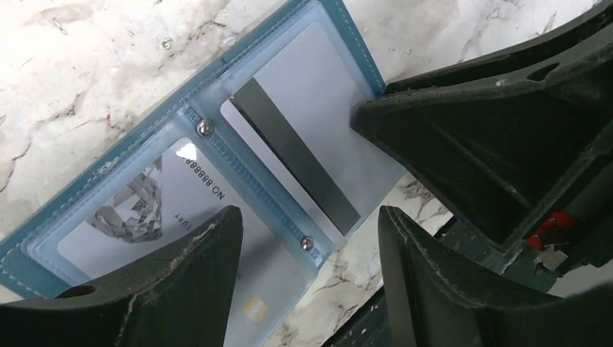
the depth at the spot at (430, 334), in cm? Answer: Looks like 7.6 centimeters.
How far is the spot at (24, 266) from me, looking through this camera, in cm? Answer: Somewhere near 14.0 centimeters.
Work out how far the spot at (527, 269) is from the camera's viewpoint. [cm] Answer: Roughly 29.4 centimeters from the viewpoint.
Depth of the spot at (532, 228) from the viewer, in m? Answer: 0.138 meters from the camera.
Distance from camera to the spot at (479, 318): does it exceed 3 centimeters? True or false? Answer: true
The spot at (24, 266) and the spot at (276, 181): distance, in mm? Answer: Around 93 millimeters.
